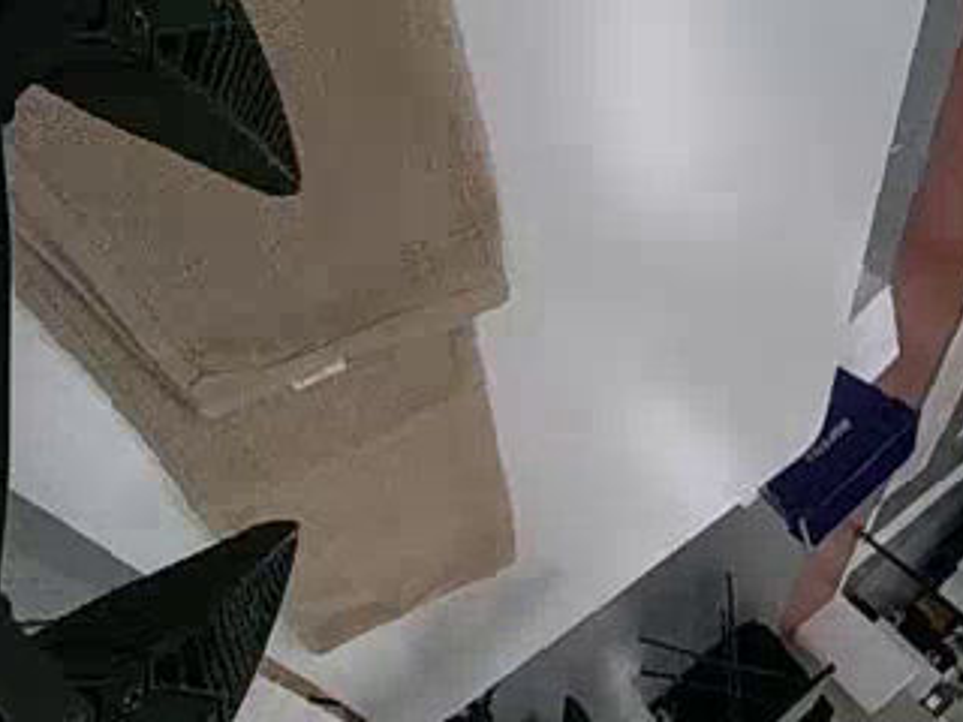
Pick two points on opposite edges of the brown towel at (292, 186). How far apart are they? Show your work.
Real size ≈ 17.9 cm
Opposite edges: (62, 273), (476, 117)
Apparent size = √((476 − 62)² + (273 − 117)²) = 442 px
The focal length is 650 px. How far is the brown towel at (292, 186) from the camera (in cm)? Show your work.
Depth = focal length × real size / apparent size = 650 × 17.9 / 442 = 26.3 cm
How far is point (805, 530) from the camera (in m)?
2.131
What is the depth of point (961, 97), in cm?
233.4
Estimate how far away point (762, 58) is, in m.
0.381
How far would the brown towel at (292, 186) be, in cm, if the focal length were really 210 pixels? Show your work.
Depth = focal length × real size / apparent size = 210 × 17.9 / 442 = 8.5 cm
